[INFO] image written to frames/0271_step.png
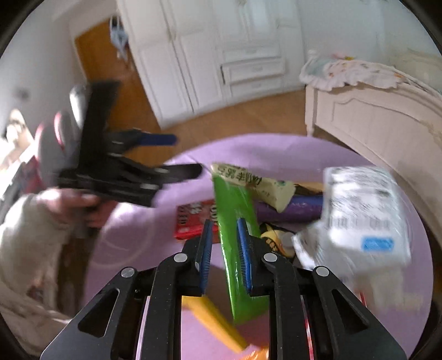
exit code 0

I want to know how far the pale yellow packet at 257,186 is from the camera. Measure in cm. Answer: 19.9 centimeters or so.
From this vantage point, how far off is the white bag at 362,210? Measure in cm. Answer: It's 9.2 centimeters away.
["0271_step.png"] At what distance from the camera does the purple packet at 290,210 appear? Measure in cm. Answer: 18.6 centimeters.
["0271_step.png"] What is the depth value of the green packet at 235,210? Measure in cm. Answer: It's 17.8 centimeters away.
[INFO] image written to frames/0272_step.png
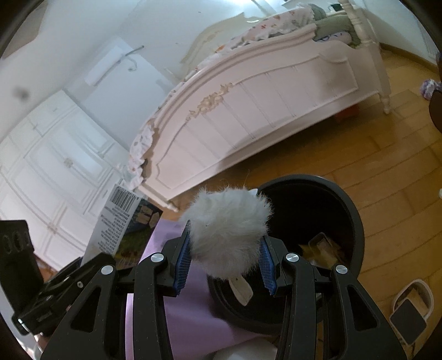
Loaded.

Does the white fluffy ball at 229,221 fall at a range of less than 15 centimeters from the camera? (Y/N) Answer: Y
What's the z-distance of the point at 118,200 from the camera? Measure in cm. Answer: 13.0 centimeters.
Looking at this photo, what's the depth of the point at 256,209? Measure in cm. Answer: 9.8 centimeters or so.
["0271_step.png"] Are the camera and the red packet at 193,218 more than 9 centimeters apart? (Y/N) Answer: Y
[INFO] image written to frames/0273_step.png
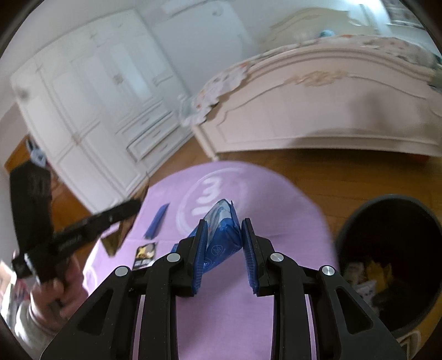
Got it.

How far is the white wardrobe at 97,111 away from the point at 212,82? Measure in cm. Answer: Best guess: 160.4 centimeters.
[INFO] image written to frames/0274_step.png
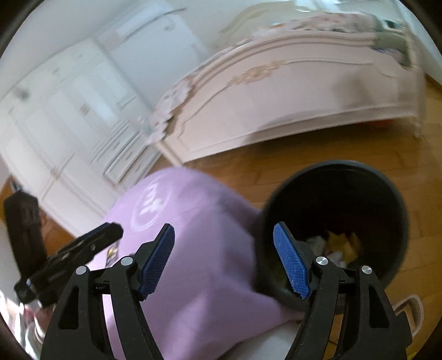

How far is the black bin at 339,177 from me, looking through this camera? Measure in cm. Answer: It's 28.7 centimeters away.
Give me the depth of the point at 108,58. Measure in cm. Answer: That's 172.7 centimeters.
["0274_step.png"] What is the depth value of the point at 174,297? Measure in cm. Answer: Looks like 15.6 centimeters.
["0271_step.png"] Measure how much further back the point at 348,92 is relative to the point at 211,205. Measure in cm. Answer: I'd say 44.3 centimeters.
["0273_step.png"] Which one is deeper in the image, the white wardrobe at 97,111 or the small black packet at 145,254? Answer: My answer is the white wardrobe.
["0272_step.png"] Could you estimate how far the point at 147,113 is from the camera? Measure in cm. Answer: About 255.3 centimeters.
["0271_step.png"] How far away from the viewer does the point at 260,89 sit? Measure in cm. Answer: 192.2 centimeters from the camera.
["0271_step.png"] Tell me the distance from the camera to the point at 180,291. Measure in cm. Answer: Close to 6.2 centimeters.
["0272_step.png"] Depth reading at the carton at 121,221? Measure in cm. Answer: Roughly 12.3 centimeters from the viewpoint.
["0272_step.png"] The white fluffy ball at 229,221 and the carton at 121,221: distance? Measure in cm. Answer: About 9.4 centimeters.
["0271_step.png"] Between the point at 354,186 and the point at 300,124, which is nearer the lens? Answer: It looks like the point at 354,186 is nearer.
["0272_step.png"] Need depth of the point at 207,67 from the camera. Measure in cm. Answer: That's 64.9 centimeters.
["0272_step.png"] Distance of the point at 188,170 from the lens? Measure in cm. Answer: Somewhere near 119.1 centimeters.
